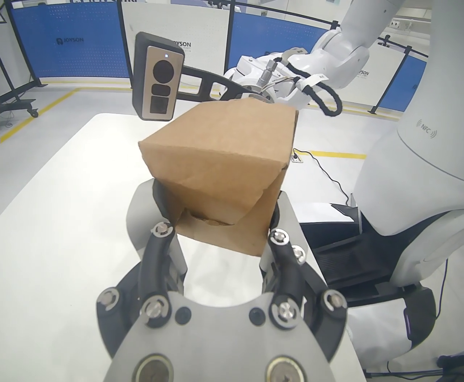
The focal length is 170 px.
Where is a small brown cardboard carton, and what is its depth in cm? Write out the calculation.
Pixel: (221, 159)
Edges: (139, 144), (281, 183)
Size in pixels = sqrt((281 - 139)^2 + (183 - 144)^2) = 147 px
Actual size: about 7.6 cm
Distance = focal length * actual size / size in pixels = 170 * 7.6 / 147 = 8.8 cm
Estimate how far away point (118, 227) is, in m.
0.313
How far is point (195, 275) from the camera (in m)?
0.276
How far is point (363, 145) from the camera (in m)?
2.099
